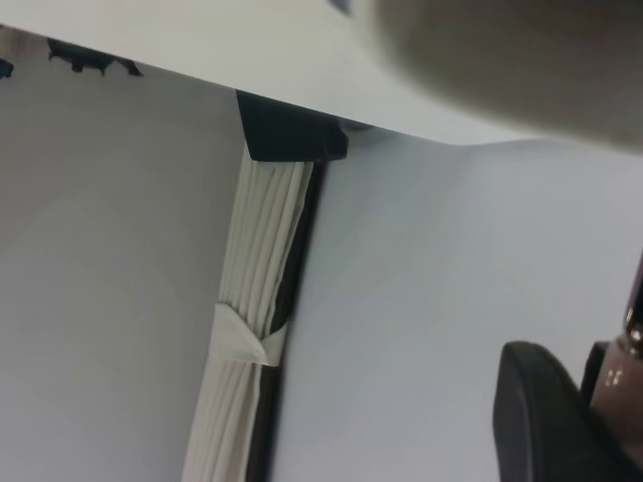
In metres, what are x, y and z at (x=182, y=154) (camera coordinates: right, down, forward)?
(-0.315, -0.204, 1.336)

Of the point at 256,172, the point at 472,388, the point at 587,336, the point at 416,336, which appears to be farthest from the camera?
the point at 256,172

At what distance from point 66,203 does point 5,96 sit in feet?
0.78

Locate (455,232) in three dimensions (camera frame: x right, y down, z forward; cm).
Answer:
(13.8, -1.7, 66.8)

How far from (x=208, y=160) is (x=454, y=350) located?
2.865 ft

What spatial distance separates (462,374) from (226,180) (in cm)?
87.8

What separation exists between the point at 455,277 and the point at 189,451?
813mm

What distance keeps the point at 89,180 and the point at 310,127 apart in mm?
573

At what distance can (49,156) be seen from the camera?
127.0 centimetres

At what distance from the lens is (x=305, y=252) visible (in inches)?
45.52

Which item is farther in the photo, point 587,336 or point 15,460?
point 15,460

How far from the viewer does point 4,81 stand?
4.072ft

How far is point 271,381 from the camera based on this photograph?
118.2 cm

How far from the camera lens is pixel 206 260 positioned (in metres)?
1.35

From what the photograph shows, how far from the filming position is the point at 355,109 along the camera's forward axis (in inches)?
23.46

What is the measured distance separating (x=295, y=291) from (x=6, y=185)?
62.7 cm

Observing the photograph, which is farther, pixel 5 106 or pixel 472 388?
pixel 5 106

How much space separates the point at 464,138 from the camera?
646 mm

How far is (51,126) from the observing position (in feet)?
4.16

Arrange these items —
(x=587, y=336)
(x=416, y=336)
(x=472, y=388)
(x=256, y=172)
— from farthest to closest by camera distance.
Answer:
(x=256, y=172) > (x=416, y=336) > (x=472, y=388) > (x=587, y=336)

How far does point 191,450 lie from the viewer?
4.061 ft

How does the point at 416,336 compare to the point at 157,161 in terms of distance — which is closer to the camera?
the point at 416,336

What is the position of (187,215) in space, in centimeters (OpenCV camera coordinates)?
(-30.6, -7.2, 134.1)
